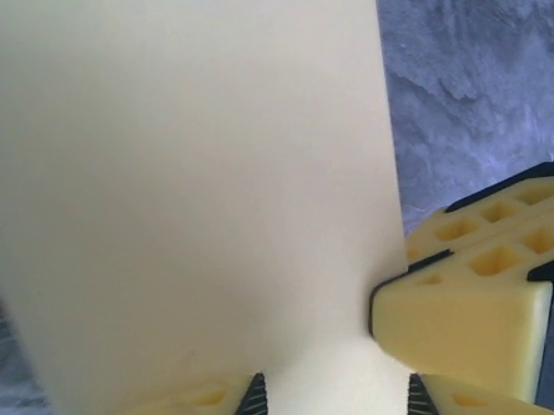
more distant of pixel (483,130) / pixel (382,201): pixel (483,130)
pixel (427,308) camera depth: 104mm
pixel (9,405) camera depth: 107mm
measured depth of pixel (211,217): 95mm
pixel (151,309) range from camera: 97mm
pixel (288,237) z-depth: 101mm
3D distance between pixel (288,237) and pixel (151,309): 30mm
